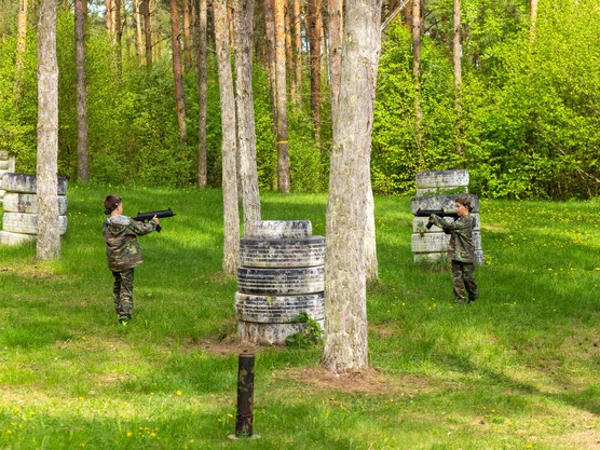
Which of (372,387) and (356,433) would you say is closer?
(356,433)

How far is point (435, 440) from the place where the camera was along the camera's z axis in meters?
8.24

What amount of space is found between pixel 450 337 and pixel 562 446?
444 centimetres

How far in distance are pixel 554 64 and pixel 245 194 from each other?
78.3ft

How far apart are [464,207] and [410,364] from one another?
511 cm

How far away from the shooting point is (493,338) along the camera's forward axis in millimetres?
12917

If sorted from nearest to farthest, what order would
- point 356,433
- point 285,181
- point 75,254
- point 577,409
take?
point 356,433, point 577,409, point 75,254, point 285,181

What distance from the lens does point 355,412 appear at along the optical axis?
905cm

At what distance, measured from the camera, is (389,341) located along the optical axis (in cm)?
1277

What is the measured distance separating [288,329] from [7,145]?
27.7 metres

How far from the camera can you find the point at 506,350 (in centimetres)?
1253

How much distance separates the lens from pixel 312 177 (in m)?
43.7

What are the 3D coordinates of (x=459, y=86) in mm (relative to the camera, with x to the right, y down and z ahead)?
(6927, -6011, 40564)

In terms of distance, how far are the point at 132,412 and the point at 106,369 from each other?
86.4 inches

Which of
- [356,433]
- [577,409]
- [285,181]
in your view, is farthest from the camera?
[285,181]

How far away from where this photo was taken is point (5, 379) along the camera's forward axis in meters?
9.93

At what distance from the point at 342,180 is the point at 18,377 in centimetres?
412

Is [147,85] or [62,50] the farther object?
[147,85]

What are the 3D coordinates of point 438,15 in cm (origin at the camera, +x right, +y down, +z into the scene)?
(811, -1224, 5452)

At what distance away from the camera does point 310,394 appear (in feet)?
32.2

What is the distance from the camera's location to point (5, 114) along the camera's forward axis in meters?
39.2

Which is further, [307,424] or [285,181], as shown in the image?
[285,181]

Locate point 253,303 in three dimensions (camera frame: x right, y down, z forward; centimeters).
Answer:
(-61, 103, 1218)
